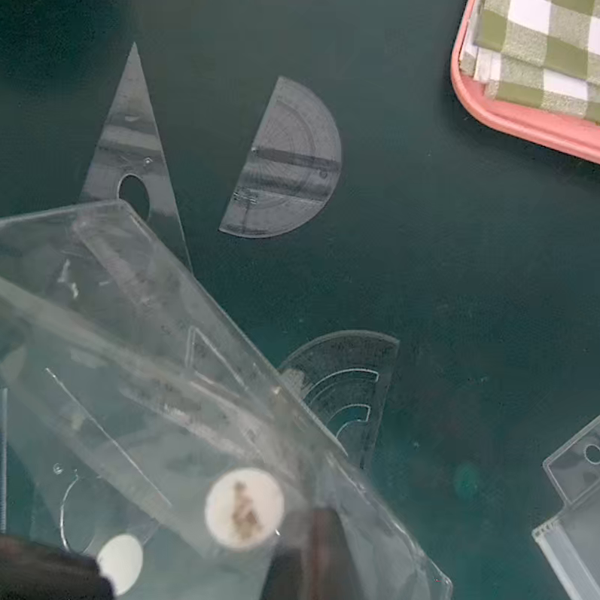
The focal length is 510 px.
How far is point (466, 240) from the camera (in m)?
0.263
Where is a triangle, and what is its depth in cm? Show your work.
Position in the image: (129, 146)
Opposite edges: (87, 176), (164, 156)
Span in pixels = √((164 − 87)² + (176 − 156)²) = 80 px
Actual span ≈ 4.1 cm
Distance from the camera = focal length × actual span ÷ span in pixels = 510 × 4.1 ÷ 80 = 26.1 cm
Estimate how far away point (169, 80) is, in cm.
28.4
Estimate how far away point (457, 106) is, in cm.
28.5
